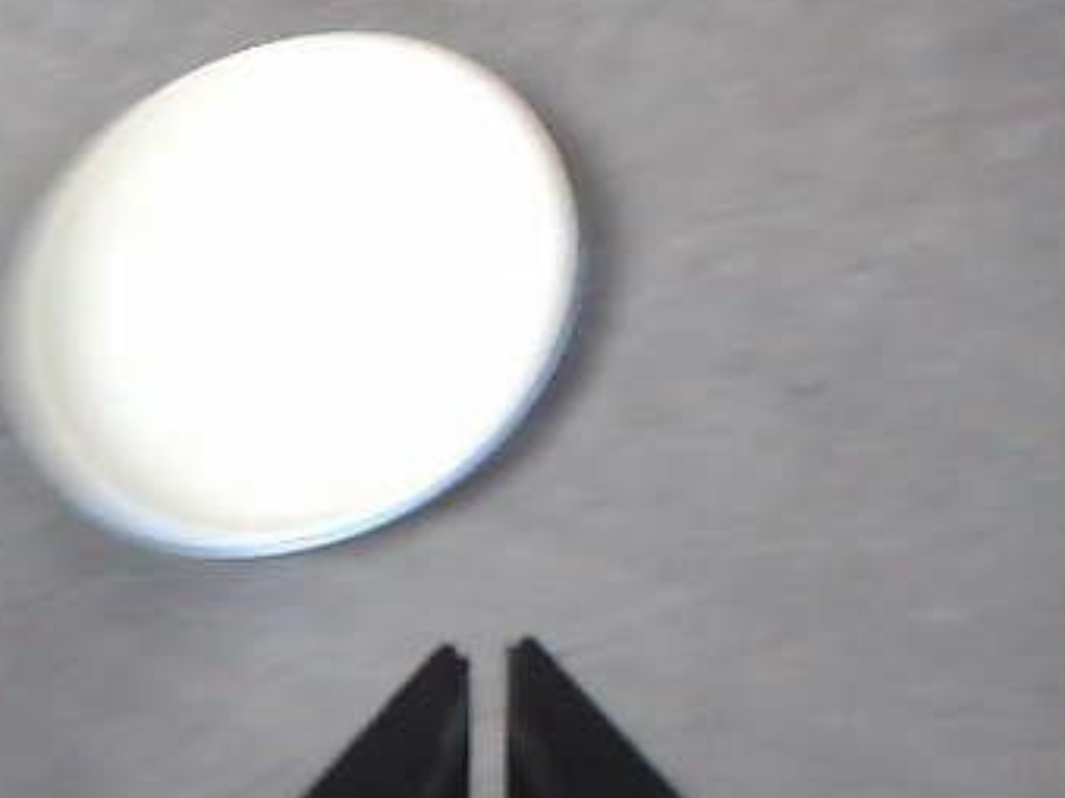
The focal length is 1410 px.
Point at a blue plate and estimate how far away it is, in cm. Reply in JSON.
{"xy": [205, 538], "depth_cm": 47.0}
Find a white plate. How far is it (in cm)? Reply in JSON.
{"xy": [293, 287], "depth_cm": 52.7}
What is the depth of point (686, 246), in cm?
50.9
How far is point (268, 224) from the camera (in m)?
0.544
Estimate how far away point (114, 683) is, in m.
0.475
